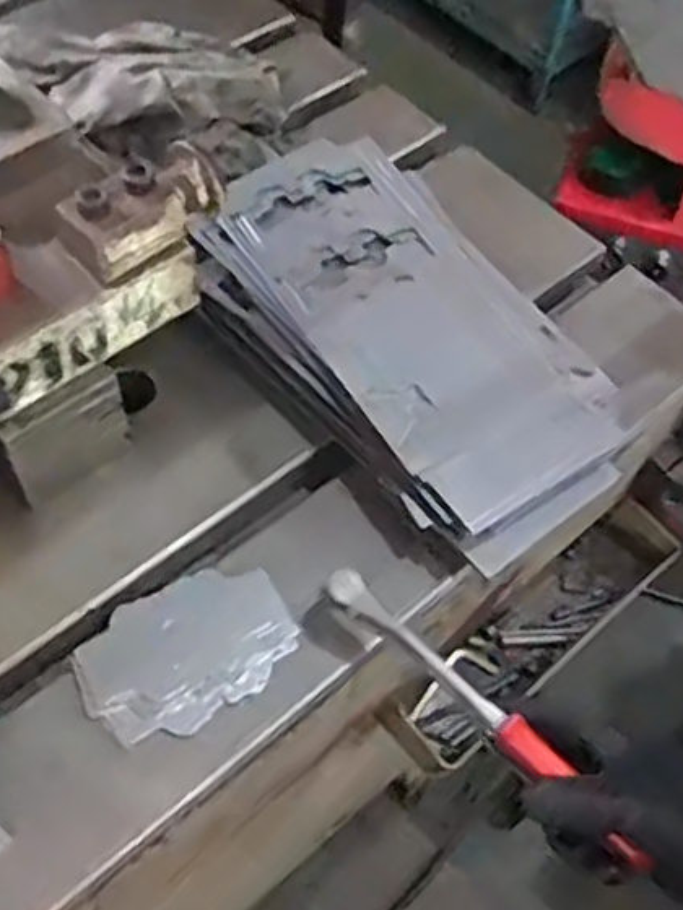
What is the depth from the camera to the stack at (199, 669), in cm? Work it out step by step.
Opposite edges: (85, 713), (281, 597)
Real size across the view ≈ 13.0 cm
Size in pixels = √((281 − 85)² + (713 − 597)²) = 228 px
Focal length ≈ 980 px
Distance from the camera = focal length × real size ÷ size in pixels = 980 × 13.0 ÷ 228 = 55.9 cm
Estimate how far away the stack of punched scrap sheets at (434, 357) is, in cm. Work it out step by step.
Opposite edges: (242, 176), (568, 518)
Real size across the view ≈ 31.5 cm
Size in pixels = √((568 − 242)² + (518 − 176)²) = 472 px
Distance from the camera = focal length × real size ÷ size in pixels = 980 × 31.5 ÷ 472 = 65.4 cm
